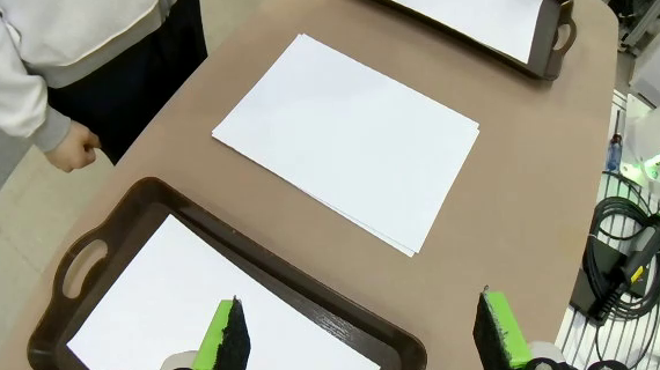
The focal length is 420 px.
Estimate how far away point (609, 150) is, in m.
0.744
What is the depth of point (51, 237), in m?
1.263
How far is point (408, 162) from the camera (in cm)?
53.2
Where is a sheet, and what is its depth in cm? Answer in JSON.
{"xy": [367, 145], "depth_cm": 53.5}
